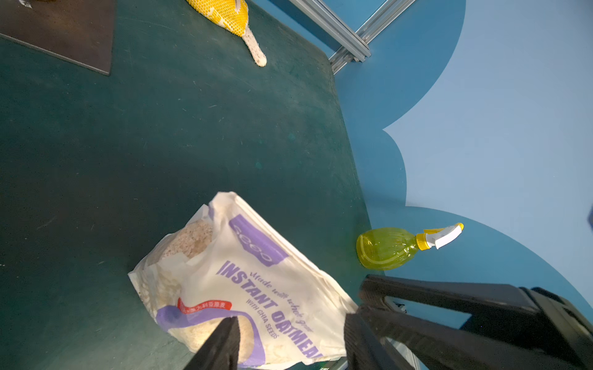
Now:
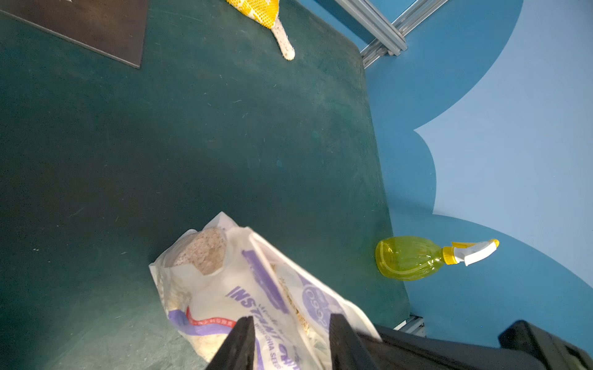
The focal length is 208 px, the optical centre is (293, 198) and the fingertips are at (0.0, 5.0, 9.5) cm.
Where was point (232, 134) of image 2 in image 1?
[209, 139]
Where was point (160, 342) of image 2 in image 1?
[146, 351]
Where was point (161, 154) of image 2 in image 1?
[136, 160]
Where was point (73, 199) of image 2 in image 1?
[42, 210]
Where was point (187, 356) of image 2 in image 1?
[176, 363]
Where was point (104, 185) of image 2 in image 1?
[76, 194]
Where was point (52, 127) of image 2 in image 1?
[15, 136]
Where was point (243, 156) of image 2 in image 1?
[221, 159]
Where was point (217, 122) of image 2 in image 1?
[193, 127]
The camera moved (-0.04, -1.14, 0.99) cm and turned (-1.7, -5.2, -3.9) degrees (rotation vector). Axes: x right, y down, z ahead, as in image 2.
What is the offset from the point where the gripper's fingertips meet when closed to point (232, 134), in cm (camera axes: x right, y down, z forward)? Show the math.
Match in image 1: (209, 139)
Lens distortion: small
Without the rotation = (209, 139) rotated by (1.7, 5.2, 3.9) degrees = (234, 129)
Parallax in y = 129 − 134 = -5 px, too small to triangulate
Depth by eye ≈ 29.9 cm
Right of the camera ≈ -8.7 cm
Down from the camera ≈ -8.7 cm
From the fingertips = (right, down, depth) − fingertips = (-8.7, -8.7, 29.9) − (0.0, 5.0, 9.5) = (-8.7, -13.7, 20.4) cm
Is that point where the fingertips would close? no
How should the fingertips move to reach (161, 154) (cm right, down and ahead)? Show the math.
Match in image 1: (136, 160)
Lens distortion: small
Without the rotation = (136, 160) rotated by (1.7, 5.2, 3.9) degrees = (166, 147)
Parallax in y = 147 − 154 = -7 px, too small to triangulate
Depth by eye ≈ 24.1 cm
Right of the camera ≈ -15.3 cm
Down from the camera ≈ -4.9 cm
From the fingertips = (right, down, depth) − fingertips = (-15.3, -4.9, 24.1) − (0.0, 5.0, 9.5) = (-15.3, -9.9, 14.6) cm
Is that point where the fingertips would close? no
